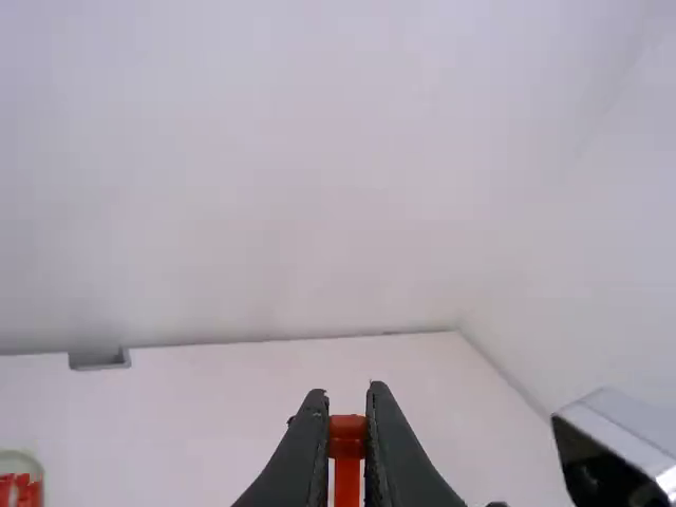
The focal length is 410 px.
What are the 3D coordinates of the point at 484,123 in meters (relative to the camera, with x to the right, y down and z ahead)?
(0.225, -0.221, 0.673)

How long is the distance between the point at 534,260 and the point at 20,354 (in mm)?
926

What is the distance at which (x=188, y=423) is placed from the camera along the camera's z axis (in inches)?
18.90

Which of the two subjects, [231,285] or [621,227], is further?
[621,227]

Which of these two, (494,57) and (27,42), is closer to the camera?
(27,42)

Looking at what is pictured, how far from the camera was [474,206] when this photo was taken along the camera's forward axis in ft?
2.613

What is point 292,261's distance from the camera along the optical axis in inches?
24.52

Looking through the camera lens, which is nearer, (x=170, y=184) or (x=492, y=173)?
(x=170, y=184)

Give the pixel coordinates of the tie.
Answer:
(345,465)

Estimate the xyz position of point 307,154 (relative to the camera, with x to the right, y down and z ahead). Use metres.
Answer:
(-0.050, -0.132, 0.529)

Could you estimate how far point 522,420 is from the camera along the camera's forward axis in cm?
83.4

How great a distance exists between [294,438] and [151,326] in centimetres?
55.0

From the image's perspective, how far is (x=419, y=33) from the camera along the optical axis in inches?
20.24

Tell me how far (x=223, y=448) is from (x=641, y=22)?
3.202 feet

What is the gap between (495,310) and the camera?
0.983m

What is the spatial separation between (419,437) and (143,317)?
1.469 feet

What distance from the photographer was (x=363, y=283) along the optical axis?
2.452 ft

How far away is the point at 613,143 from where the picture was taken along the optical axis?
2.715ft
